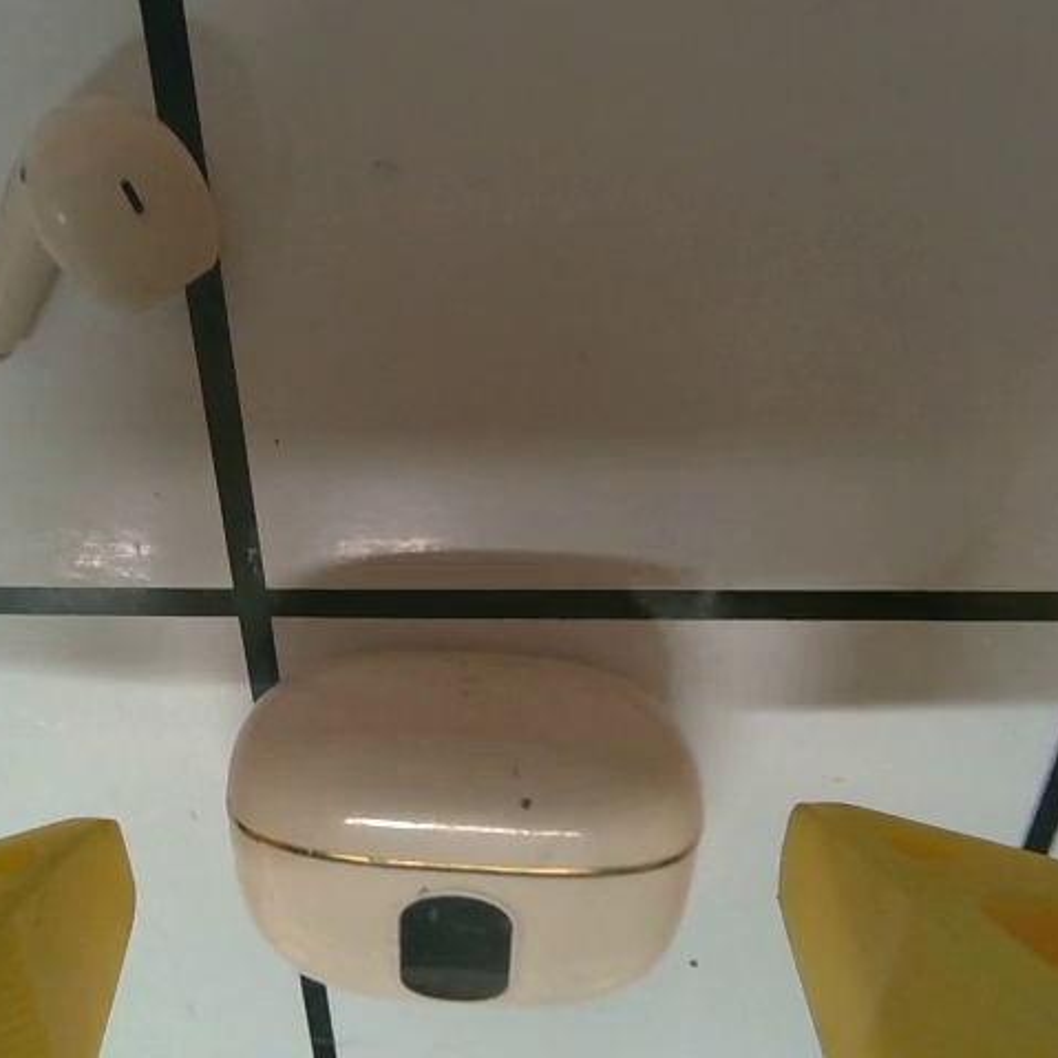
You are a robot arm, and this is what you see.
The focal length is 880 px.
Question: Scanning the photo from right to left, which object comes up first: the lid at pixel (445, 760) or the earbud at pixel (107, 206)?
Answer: The lid

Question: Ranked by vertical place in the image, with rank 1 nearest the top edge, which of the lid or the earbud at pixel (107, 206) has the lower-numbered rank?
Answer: The earbud

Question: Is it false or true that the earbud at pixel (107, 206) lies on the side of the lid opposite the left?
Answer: False

